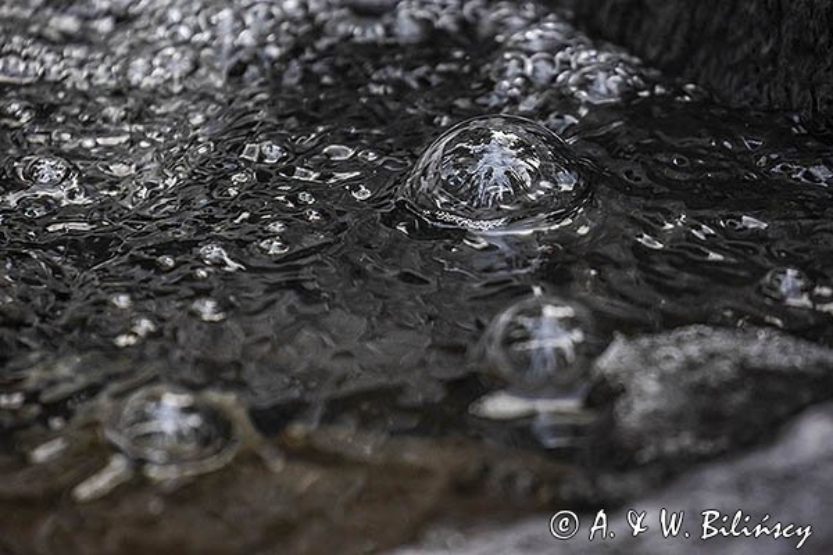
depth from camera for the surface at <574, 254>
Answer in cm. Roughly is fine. Approximately 30 cm
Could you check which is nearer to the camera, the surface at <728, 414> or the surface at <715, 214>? The surface at <728, 414>
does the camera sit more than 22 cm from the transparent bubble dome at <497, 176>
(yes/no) Yes
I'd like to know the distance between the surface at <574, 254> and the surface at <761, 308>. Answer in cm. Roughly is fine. Approximately 4 cm
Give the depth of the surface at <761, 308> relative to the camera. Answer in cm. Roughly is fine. Approximately 28 cm
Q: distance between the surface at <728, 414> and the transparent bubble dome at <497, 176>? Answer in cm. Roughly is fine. Approximately 7 cm
